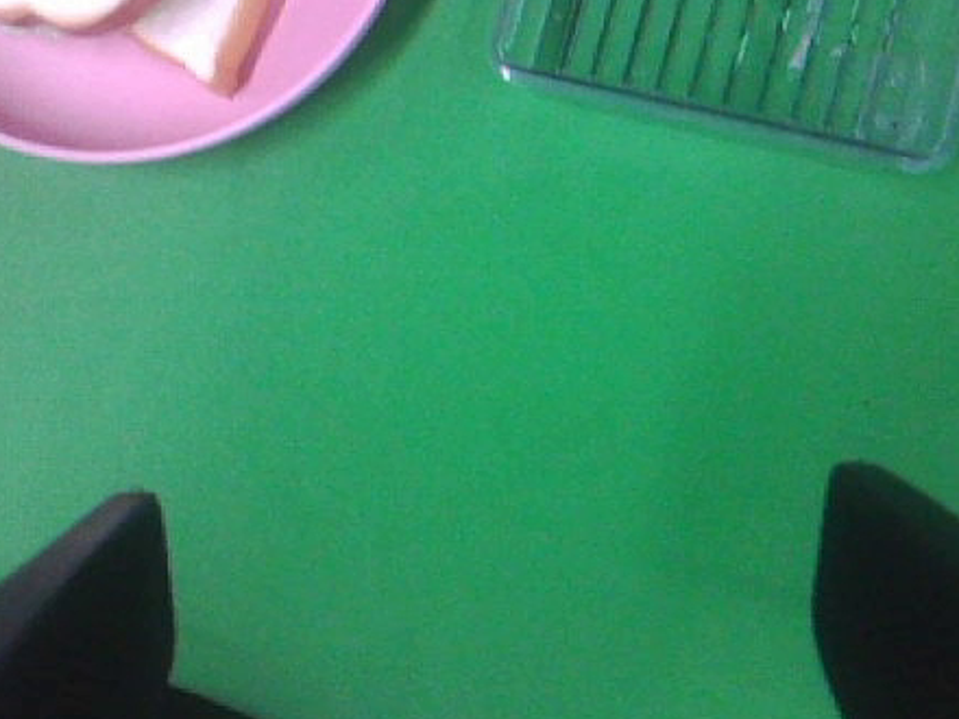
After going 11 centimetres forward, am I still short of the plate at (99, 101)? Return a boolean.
true

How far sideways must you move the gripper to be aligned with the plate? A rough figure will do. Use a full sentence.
Seen from the wrist camera, the plate is offset from the fingertips by 12 centimetres to the left.

